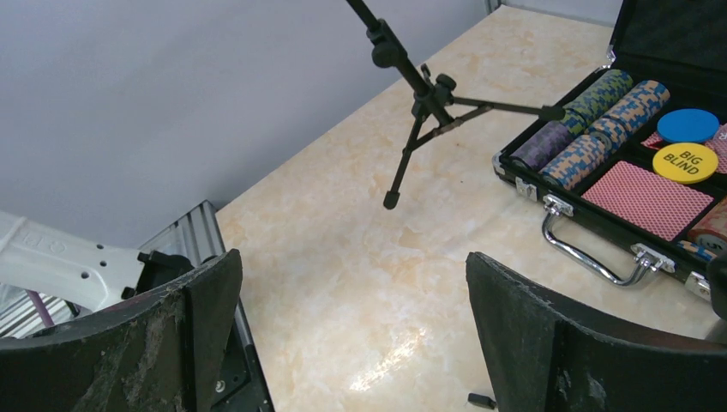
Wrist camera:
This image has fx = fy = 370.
- Guess how far pixel (77, 33) is from the lens. [centimeters] Digits only.
= 51.0
- Roughly how far is pixel (381, 156) from pixel (498, 229) in the actual scene, in centimeters? Digits only.
= 23.8
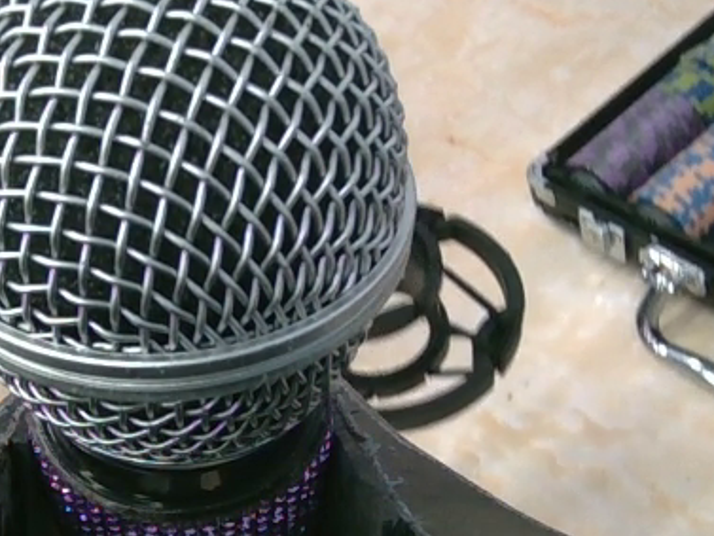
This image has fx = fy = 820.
- Guess how far pixel (661, 218) is from the lens. [centimeters] Digits only.
= 43.9
- Roughly how far is pixel (705, 358) from pixel (453, 446) in the actual scene, in centimeters? Digits only.
= 12.5
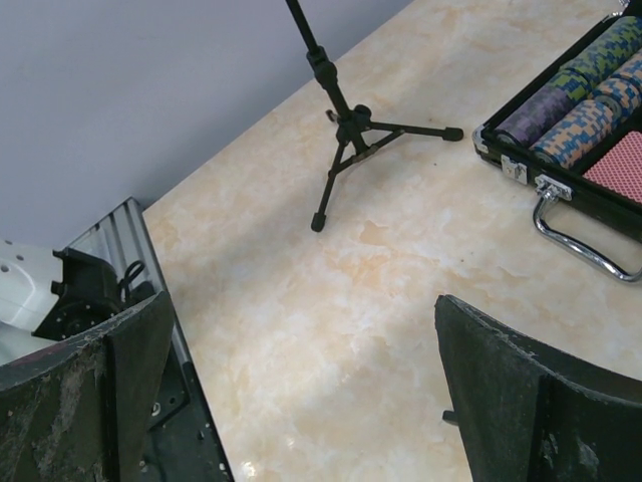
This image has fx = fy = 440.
- Guess how far pixel (71, 384) is from the lens. [centimeters] Digits only.
= 8.3
- Roughly how far is pixel (165, 98) from pixel (58, 429) in the actual scene, in centimeters? Digits only.
= 65.7
